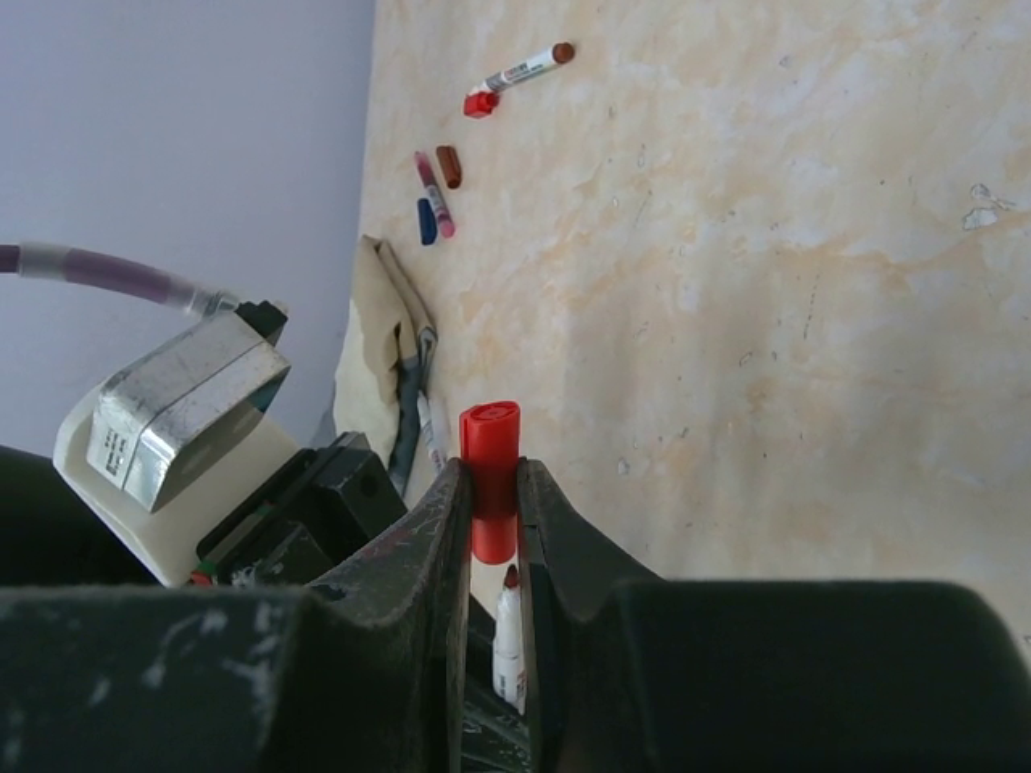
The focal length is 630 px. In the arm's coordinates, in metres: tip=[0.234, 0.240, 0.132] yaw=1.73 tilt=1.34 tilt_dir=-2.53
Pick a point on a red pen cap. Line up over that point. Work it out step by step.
Red pen cap: at (488, 427)
Going straight down, the gripper lands at: (825, 488)
Error right in the picture: about 0.014 m (measured in the arm's xy plane; from this camera angle, the point appears left of the landing spot)
Error up in the picture: about 0.010 m
Picture right, in the arm's axes = (cos(yaw), sin(yaw)) = (cos(1.73), sin(1.73)) = (-0.159, 0.987)
Picture up, in the arm's axes = (-sin(yaw), cos(yaw)) = (-0.987, -0.159)
Move = error right * picture right + error up * picture up = 0.014 * (-0.159, 0.987) + 0.010 * (-0.987, -0.159) = (-0.012, 0.012) m
New position = tip + move = (0.234, 0.240) + (-0.012, 0.012) = (0.222, 0.252) m
Distance to move = sqrt((-0.012)^2 + 0.012^2) = 0.017 m
Lined up before moving (within 0.02 m)? 0.017 < 0.02, so yes
